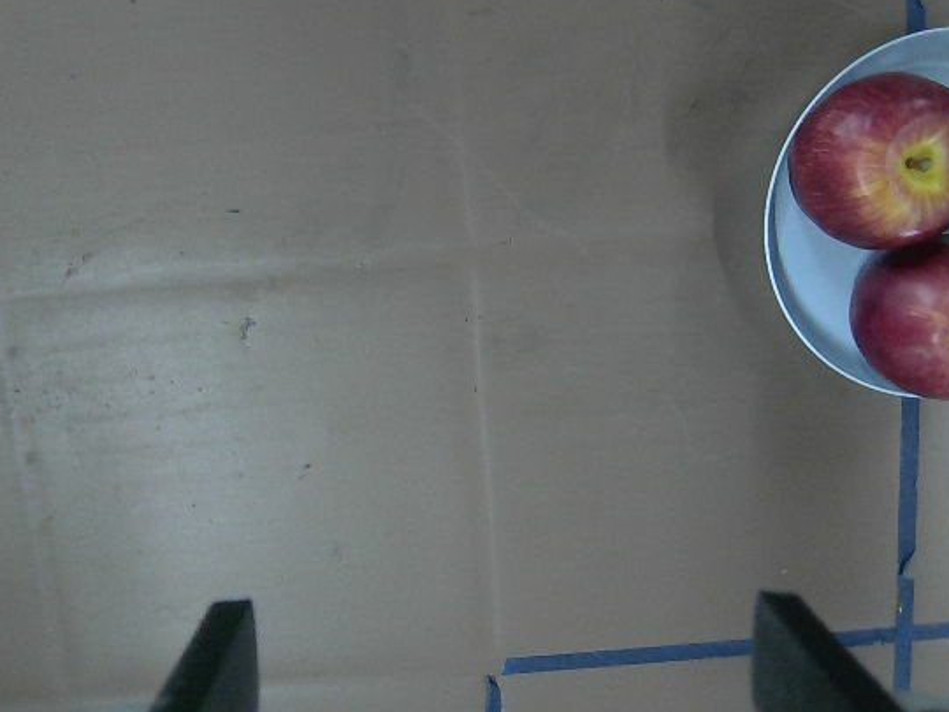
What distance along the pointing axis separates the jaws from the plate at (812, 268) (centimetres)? about 27 centimetres
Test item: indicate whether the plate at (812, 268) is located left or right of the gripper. right
